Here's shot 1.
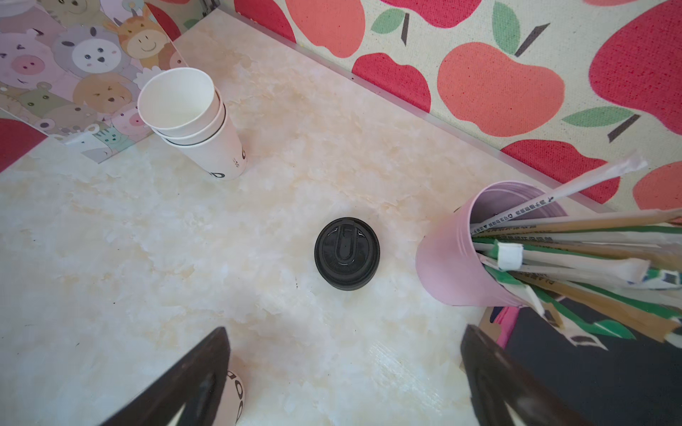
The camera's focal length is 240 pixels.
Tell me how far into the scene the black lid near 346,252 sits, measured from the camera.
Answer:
It's roughly 31.8 cm from the lens.
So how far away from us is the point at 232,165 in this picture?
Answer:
37.3 cm from the camera.
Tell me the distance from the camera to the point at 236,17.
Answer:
It's 57.3 cm away.
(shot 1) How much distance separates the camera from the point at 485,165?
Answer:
Around 42.1 cm.
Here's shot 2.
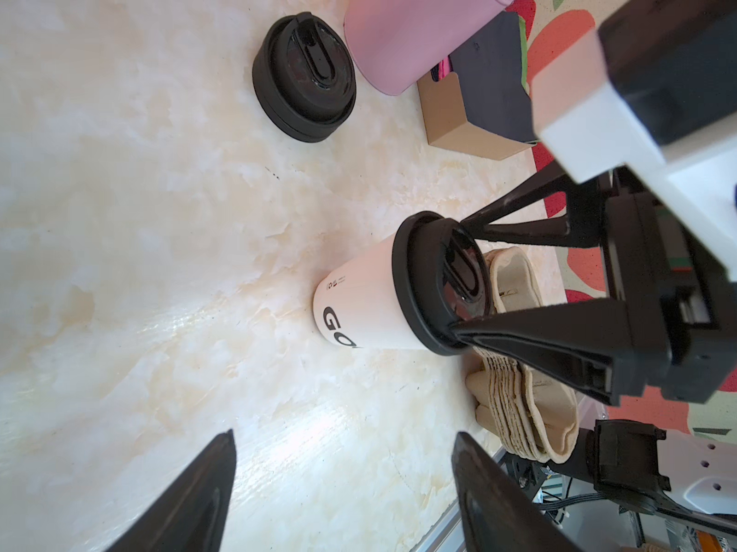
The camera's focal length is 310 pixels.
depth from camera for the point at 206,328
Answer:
20.8 cm, roughly.
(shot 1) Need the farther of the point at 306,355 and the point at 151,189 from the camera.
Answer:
Probably the point at 151,189.
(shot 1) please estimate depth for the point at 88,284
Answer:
34.1 cm, roughly.
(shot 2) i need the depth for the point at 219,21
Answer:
I'd say 24.3 cm.
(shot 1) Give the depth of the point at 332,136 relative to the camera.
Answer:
43.7 cm from the camera.
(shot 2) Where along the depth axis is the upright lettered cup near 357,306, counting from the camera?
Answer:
Depth: 21.7 cm.
